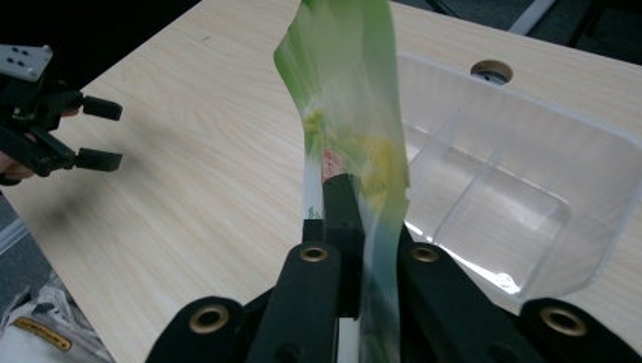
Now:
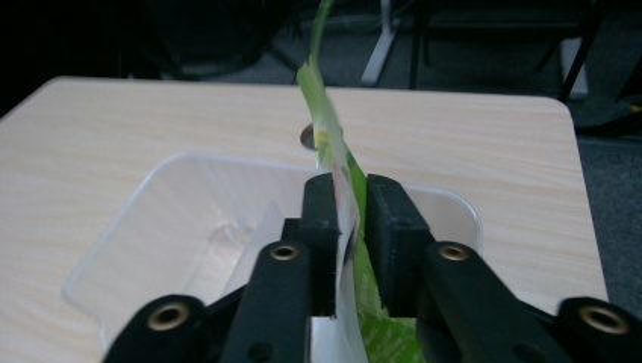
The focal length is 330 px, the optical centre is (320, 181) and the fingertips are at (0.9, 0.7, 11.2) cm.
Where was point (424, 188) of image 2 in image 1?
[605, 127]
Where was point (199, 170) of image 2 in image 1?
[405, 69]
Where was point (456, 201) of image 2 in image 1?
[629, 147]
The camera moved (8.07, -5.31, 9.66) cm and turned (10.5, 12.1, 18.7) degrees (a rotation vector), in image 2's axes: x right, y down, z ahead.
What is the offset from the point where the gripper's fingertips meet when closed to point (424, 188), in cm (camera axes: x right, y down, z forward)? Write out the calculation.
Same point in image 1: (605, 127)
Lens distortion: small
With the camera's turn undone = (605, 127) rotated by (-10.5, -12.1, -18.7) degrees = (478, 126)
Disparity in y = 126 - 188 = -62 px
Pixels from centre = 126 - 181 = -55 px
Depth = (focal length * move down - pixels from centre * move ahead) / disparity = (330 * (-5.31) - (-55) * 9.66) / (-62) = (-1752.3 - (-531.3)) / (-62) = -1221 / (-62) = 19.7 cm
Right of the camera = (x - centre x) * depth / focal length = (424 - 320) * 19.7 / 330 = 6.2 cm
Down from the camera = (y - centre y) * depth / focal length = (188 - 181) * 19.7 / 330 = 0.4 cm
From the fingertips = (right, down, depth) - fingertips = (6.2, 0.4, 19.7) - (0.9, 0.7, 11.2) = (5.3, -0.3, 8.5) cm
Between the fingers? no
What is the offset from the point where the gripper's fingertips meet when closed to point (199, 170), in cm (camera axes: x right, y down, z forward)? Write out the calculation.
Same point in image 1: (405, 69)
Lens distortion: small
With the camera's turn undone = (405, 69) rotated by (-10.5, -12.1, -18.7) degrees = (304, 125)
Disparity in x = 304 - 199 = 105 px
Pixels from centre = 304 - 320 = -16 px
Depth = (focal length * move right - pixels from centre * move ahead) / disparity = (330 * 8.07 - (-16) * 9.66) / 105 = (2663.1 - (-154.56)) / 105 = 2817.66 / 105 = 26.8 cm
Right of the camera = (x - centre x) * depth / focal length = (199 - 320) * 26.8 / 330 = -9.8 cm
Down from the camera = (y - centre y) * depth / focal length = (170 - 181) * 26.8 / 330 = -0.9 cm
From the fingertips = (right, down, depth) - fingertips = (-9.8, -0.9, 26.8) - (0.9, 0.7, 11.2) = (-10.7, -1.6, 15.6) cm
Between the fingers? no
